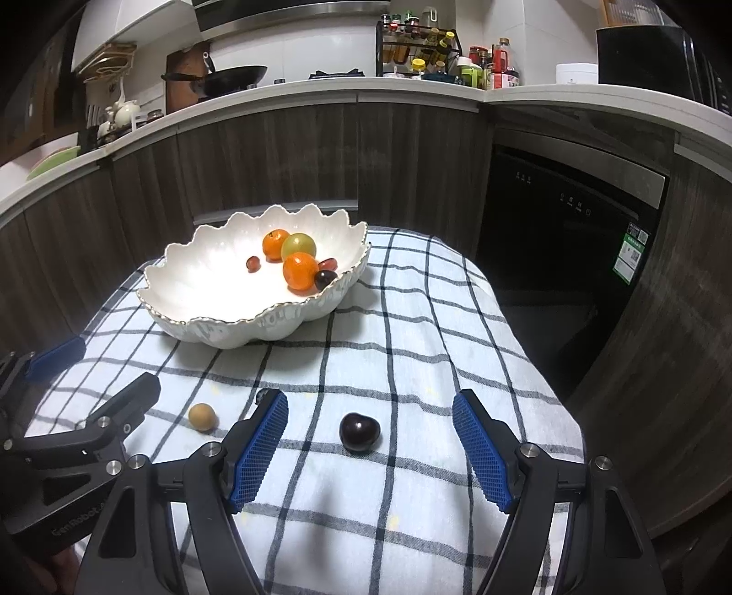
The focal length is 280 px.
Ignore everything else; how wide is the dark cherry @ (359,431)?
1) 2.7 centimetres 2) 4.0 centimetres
1
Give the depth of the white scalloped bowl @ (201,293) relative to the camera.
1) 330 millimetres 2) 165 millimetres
1
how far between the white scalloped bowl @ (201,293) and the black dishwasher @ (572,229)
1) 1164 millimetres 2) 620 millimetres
2
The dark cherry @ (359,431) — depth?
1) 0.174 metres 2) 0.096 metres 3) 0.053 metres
1
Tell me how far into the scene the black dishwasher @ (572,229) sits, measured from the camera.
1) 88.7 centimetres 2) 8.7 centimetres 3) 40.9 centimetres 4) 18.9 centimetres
3
